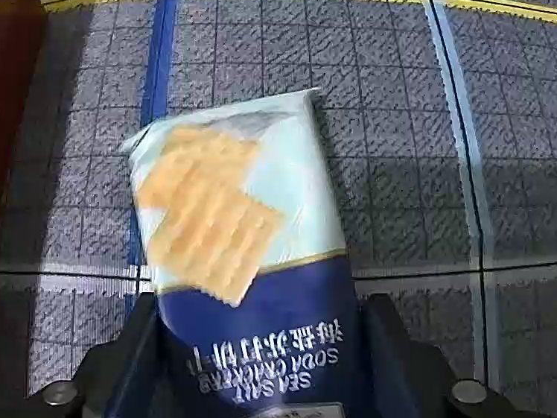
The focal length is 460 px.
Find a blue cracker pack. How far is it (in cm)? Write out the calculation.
Pixel: (269, 371)
Opposite edges: (166, 335), (354, 290)
Apparent span = sqrt((354 - 166)^2 + (335 - 290)^2) = 193 px
Physical span ≈ 4.7 cm
Distance = focal length * physical span / apparent span = 460 * 4.7 / 193 = 11.2 cm
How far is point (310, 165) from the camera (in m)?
0.119
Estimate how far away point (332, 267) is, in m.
0.110
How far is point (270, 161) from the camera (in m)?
0.119
